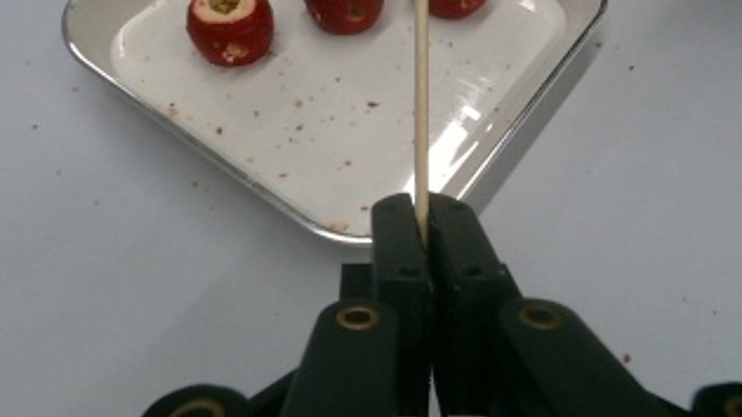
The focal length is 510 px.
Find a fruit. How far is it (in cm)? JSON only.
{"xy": [229, 12], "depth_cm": 17.5}
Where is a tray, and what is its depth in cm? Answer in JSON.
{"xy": [297, 118], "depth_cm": 17.1}
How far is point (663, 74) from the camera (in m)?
0.187
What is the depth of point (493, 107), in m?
0.176
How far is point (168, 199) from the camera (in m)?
0.160
